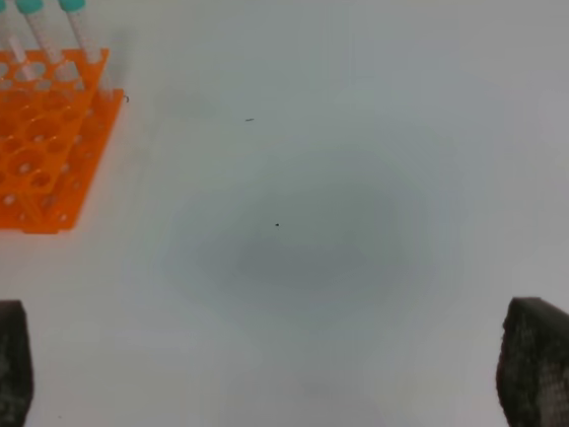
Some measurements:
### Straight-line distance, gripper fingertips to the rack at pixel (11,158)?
395 millimetres

